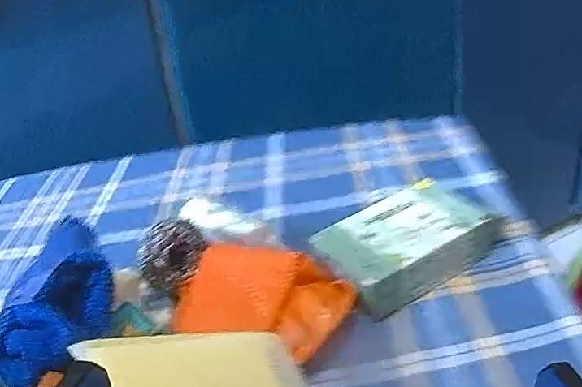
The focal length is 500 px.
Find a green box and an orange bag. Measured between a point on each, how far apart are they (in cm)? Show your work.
Green box: at (420, 236), depth ≈ 26.0 cm
Orange bag: at (240, 287), depth ≈ 23.3 cm
Gap across the image ≈ 9.3 cm
Depth gap = 26.0 - 23.3 = 2.7 cm
Straight-line distance = sqrt(gap across the image^2 + depth gap^2) = sqrt(9.3^2 + 2.7^2) = 9.7 cm
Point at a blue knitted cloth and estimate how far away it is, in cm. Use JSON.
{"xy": [58, 302], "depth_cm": 18.0}
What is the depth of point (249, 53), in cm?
65.6
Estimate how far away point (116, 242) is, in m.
0.340
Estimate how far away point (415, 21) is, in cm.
72.9
